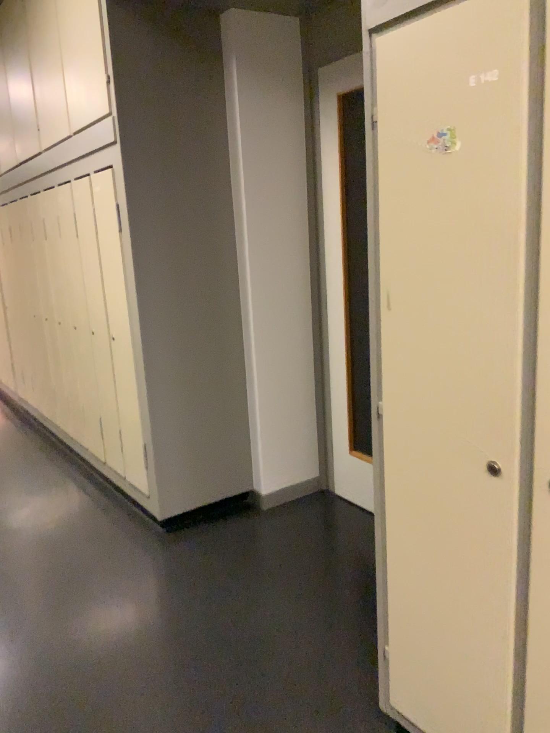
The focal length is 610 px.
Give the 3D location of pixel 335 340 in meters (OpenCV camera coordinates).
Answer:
(0.32, -0.09, 3.15)

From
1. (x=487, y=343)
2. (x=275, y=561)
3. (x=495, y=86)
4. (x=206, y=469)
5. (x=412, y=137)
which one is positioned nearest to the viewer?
(x=495, y=86)

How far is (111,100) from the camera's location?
2695mm

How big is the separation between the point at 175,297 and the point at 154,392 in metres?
0.45

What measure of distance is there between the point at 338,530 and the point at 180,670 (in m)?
1.12

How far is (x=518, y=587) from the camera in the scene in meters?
1.26

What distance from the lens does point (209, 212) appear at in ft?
9.65

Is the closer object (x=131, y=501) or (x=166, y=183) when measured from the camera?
(x=166, y=183)

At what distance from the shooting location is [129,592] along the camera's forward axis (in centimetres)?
252

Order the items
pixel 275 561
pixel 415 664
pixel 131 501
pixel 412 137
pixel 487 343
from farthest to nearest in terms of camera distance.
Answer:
pixel 131 501, pixel 275 561, pixel 415 664, pixel 412 137, pixel 487 343

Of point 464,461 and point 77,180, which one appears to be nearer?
point 464,461

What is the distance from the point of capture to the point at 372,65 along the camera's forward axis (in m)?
1.37

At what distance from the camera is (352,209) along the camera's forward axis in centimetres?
282

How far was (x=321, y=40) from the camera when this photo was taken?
9.47ft

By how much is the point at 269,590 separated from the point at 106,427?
4.75ft

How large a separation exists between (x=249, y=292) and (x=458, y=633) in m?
1.97

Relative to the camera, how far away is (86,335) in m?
3.52

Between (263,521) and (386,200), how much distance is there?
208cm

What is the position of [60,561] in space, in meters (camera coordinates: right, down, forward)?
(-0.98, 0.93, 2.80)

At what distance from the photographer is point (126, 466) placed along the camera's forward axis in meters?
3.31

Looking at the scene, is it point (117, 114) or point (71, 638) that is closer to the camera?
point (71, 638)

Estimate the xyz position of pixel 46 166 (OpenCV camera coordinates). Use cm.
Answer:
(-133, -112, 357)

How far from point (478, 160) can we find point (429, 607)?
103 centimetres
